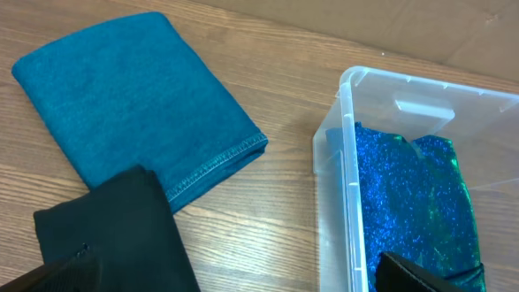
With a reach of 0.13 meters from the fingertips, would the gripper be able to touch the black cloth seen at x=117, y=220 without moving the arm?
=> No.
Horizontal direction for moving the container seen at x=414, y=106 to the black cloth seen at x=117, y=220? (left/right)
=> Left.
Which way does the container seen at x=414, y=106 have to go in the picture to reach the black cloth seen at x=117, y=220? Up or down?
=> Down.
